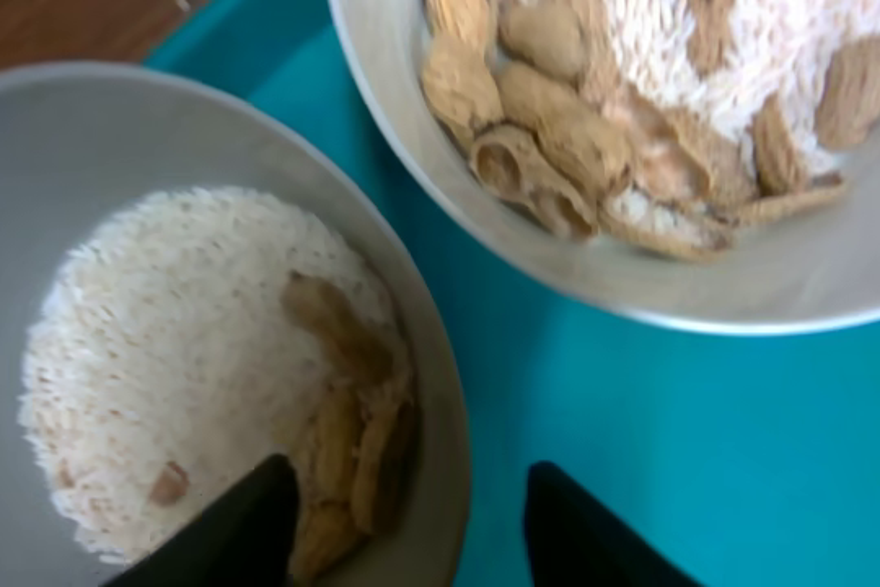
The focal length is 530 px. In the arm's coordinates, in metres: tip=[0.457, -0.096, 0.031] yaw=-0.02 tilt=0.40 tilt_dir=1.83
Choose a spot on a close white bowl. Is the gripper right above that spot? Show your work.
Close white bowl: at (28, 152)
Spot straight below the gripper: (413, 461)
Gap right in the image ≈ -0.069 m
Gap up in the image ≈ 0.059 m
Image right, in the arm's axes = (cos(yaw), sin(yaw)) = (cos(-0.02), sin(-0.02)) = (1.000, -0.020)
Image up, in the arm's axes = (-sin(yaw), cos(yaw)) = (0.020, 1.000)
Move = gap right × image right + gap up × image up = -0.069 × (1.000, -0.020) + 0.059 × (0.020, 1.000) = (-0.068, 0.060) m
New position = tip + move = (0.457, -0.096) + (-0.068, 0.060) = (0.389, -0.036) m
Length of the move = √((-0.068)² + 0.060²) = 0.091 m
Lined up (within 0.02 m)? 0.091 ≥ 0.02, so no
